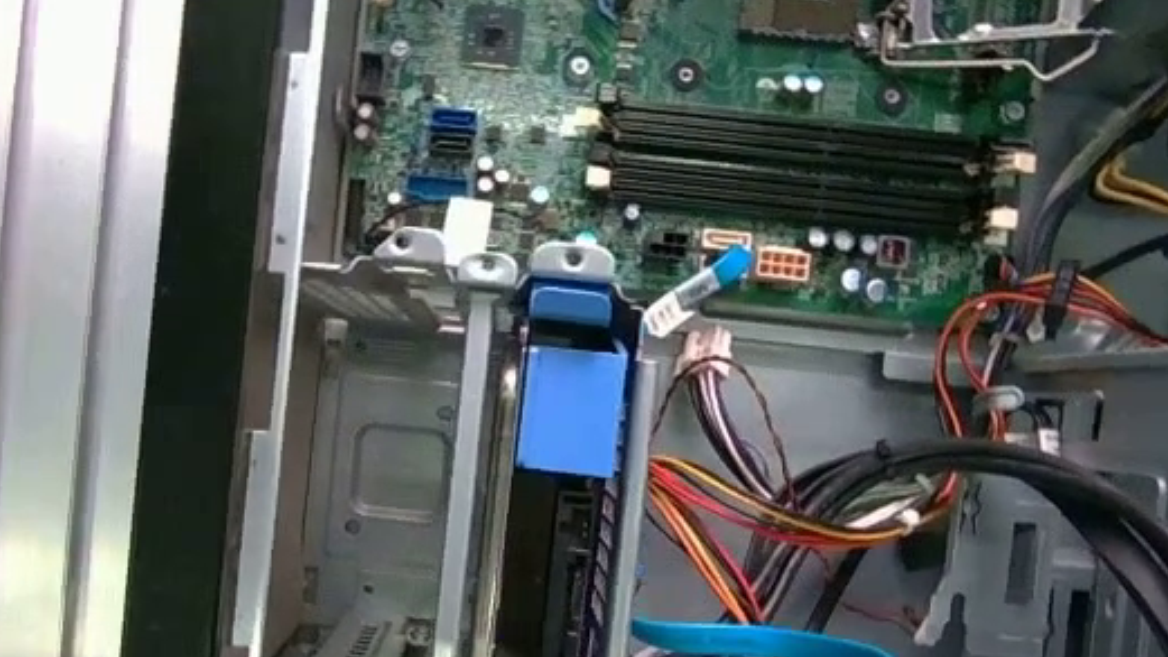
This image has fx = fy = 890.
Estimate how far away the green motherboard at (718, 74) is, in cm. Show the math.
Physical span ≈ 24.3 cm
Endpoints: (362, 43), (1029, 102)
Span in the image = √((1029 − 362)² + (102 − 43)²) = 670 px
Depth = focal length × physical span ÷ span in the image = 890 × 24.3 ÷ 670 = 32.3 cm
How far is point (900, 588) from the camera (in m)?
0.34
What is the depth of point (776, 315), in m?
0.33
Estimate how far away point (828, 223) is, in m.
0.32
